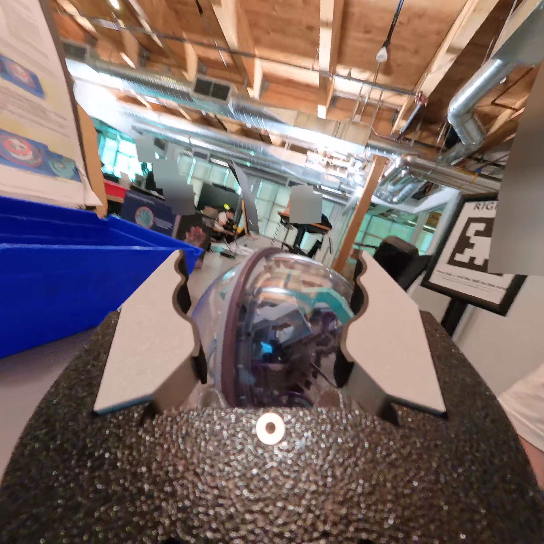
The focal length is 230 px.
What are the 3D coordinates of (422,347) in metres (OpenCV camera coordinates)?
(0.048, 0.024, 0.073)

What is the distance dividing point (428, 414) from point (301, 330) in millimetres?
95

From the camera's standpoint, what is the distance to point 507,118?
2.686 meters

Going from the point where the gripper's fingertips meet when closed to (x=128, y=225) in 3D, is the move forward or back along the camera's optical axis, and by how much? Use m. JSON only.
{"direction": "forward", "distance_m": 0.293}

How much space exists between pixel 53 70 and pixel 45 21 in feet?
0.330

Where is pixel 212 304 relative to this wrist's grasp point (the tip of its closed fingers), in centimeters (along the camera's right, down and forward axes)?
(-4.1, 3.7, 0.5)

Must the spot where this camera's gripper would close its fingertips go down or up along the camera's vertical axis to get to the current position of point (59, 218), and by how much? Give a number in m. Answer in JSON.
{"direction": "up", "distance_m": 0.071}

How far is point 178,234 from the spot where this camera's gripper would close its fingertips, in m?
0.479

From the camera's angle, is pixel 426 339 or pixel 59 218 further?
pixel 59 218

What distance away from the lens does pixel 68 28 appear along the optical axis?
4.218 m

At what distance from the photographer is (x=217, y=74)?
4.284 meters

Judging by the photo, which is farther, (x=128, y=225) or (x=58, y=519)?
(x=128, y=225)

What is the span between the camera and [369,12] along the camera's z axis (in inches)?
95.74

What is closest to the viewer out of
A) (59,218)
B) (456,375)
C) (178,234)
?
(456,375)

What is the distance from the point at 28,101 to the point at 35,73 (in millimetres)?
61

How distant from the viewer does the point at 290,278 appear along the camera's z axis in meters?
0.162

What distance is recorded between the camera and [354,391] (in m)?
0.070

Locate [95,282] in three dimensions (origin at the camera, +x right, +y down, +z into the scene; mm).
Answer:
(-183, 11, 236)

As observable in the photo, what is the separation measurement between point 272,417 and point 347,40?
4.128 meters

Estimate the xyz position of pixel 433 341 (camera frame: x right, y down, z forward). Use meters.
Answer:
(0.053, 0.023, 0.075)

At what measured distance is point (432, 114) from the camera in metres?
3.490

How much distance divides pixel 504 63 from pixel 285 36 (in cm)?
259.6

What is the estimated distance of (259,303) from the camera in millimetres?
144

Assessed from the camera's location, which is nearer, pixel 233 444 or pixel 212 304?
pixel 233 444

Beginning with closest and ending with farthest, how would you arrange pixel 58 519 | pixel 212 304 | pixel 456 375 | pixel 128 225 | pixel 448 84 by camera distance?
pixel 58 519, pixel 456 375, pixel 212 304, pixel 128 225, pixel 448 84

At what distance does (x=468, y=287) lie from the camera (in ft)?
2.071

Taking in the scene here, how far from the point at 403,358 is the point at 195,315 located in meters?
0.139
